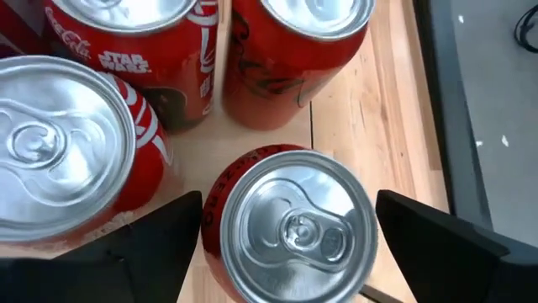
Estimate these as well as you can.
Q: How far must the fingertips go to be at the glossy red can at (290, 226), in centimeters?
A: 2.4
